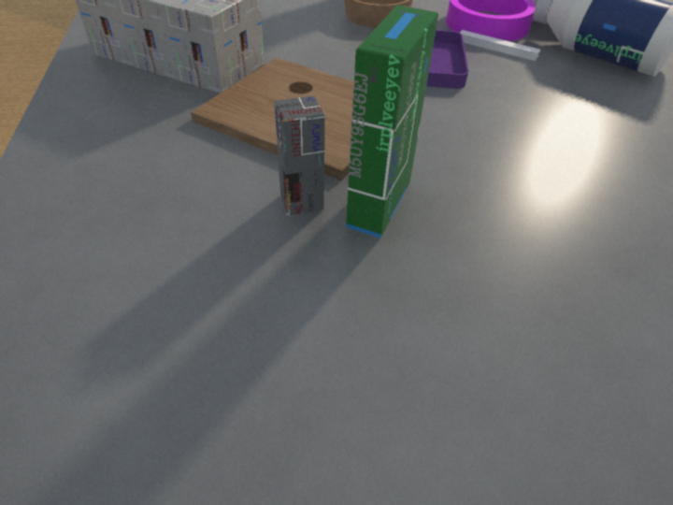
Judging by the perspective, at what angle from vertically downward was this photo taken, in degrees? 44
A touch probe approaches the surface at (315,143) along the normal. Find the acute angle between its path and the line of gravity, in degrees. 90
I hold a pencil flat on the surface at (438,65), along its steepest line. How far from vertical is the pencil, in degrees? 90
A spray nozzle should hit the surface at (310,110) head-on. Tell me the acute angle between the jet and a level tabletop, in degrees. 89
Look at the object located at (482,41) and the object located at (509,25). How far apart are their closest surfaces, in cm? 0.4
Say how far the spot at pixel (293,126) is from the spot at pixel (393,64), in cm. 7.2
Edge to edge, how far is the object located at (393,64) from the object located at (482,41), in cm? 24.8
